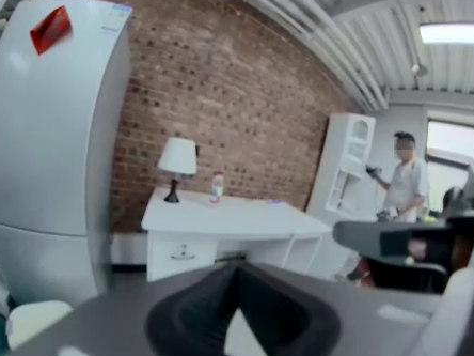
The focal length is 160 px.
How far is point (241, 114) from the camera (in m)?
1.27
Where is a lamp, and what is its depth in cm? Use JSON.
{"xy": [177, 158], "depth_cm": 77.9}
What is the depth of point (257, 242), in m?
1.28
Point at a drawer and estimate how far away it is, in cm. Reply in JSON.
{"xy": [173, 256], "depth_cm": 68.9}
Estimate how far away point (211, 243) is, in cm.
74.1
